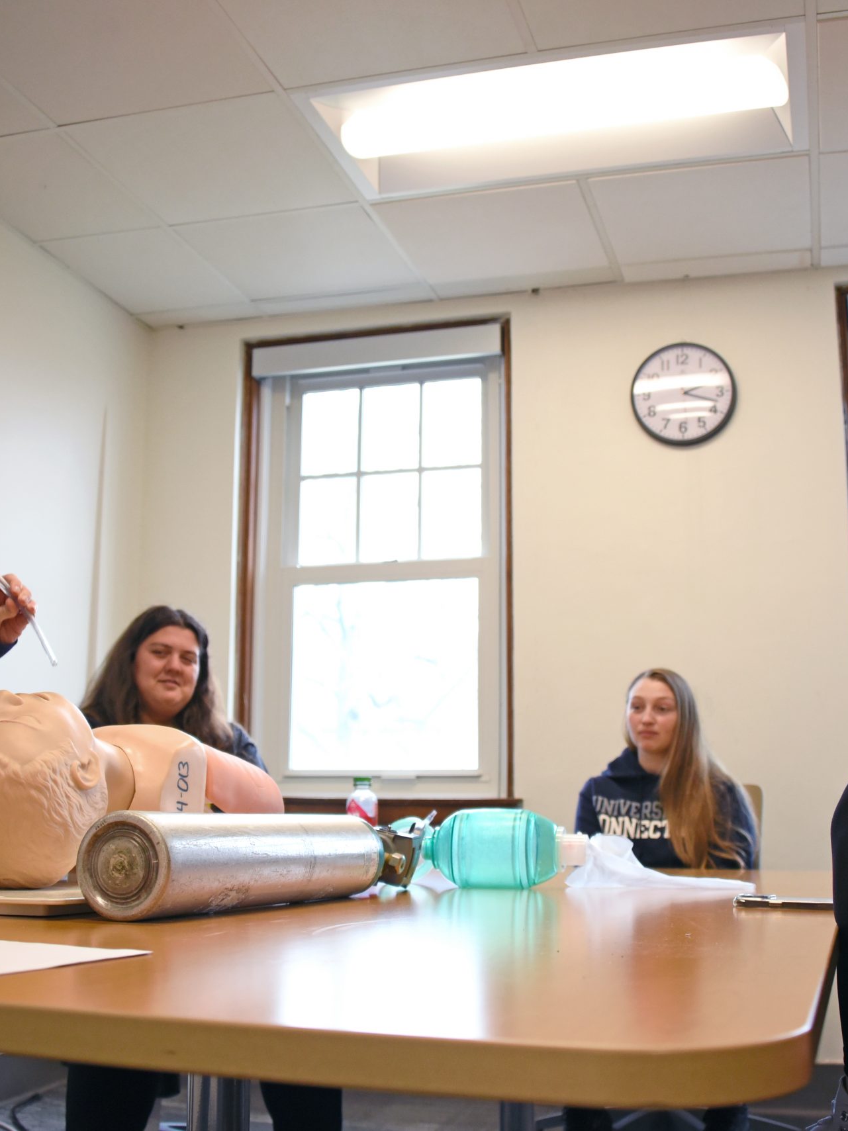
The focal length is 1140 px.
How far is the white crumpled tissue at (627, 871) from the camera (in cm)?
161.5
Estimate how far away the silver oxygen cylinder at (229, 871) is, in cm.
97.4
